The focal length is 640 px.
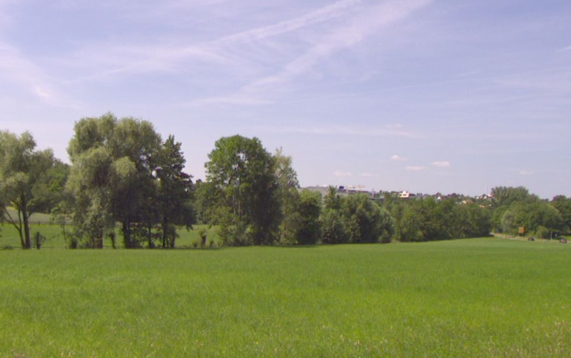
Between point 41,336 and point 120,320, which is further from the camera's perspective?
point 120,320

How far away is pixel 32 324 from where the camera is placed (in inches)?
428

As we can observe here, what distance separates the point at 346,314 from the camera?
14777mm

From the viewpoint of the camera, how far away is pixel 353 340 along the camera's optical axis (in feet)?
33.3

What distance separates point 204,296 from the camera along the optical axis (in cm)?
1752

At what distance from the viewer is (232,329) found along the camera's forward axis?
1083cm

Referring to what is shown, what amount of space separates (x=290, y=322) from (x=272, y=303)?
4005mm

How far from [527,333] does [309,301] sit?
22.4 feet

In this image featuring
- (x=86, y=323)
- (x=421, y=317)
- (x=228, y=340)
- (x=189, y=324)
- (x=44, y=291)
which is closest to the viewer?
(x=228, y=340)

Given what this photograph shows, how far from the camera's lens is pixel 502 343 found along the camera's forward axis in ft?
32.4

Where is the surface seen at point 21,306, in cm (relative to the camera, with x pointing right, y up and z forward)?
(-588, -271, 1345)

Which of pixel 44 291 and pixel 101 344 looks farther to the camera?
pixel 44 291

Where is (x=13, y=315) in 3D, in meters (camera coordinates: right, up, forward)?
(-5.46, -2.63, 12.15)

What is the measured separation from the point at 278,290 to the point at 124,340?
465 inches

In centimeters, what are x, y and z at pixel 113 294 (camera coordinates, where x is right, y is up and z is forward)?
(-476, -307, 1726)

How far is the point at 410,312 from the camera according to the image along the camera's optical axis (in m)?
15.9

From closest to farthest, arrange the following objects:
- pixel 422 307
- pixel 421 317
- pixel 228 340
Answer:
pixel 228 340
pixel 421 317
pixel 422 307

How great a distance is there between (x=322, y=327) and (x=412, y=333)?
1876 millimetres

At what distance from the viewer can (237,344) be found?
8.94 metres

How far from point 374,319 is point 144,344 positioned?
5.90 metres

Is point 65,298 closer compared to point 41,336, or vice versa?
point 41,336

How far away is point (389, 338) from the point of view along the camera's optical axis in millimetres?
10251

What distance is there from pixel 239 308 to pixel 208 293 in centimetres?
387
